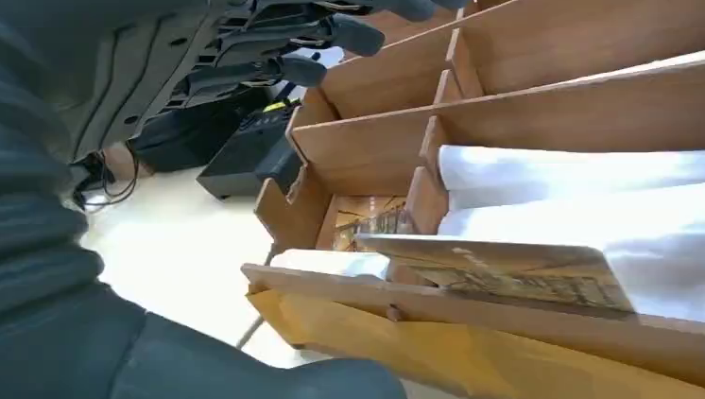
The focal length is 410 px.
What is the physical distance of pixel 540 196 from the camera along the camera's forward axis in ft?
0.494

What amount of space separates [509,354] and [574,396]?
24 mm

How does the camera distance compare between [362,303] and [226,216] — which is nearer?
[362,303]

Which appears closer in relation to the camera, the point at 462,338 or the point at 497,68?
the point at 462,338

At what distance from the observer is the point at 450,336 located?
0.145 meters

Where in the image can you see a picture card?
[496, 271]

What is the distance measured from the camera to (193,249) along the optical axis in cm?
46.1

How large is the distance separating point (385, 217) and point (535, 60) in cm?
10.9

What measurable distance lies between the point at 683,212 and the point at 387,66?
15.6 centimetres

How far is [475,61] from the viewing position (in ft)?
0.663

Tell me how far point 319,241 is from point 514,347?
0.143m

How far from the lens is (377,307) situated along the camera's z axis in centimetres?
16.3

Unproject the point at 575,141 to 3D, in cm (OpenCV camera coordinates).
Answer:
(8.4, -2.2, 15.0)

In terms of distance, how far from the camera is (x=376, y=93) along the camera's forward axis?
0.242 metres

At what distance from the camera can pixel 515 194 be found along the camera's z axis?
0.157 m

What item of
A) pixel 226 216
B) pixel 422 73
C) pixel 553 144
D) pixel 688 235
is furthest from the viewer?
pixel 226 216

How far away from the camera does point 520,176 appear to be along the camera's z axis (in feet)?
0.503

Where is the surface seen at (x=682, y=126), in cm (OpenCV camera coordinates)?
(10.7, -2.4, 12.8)
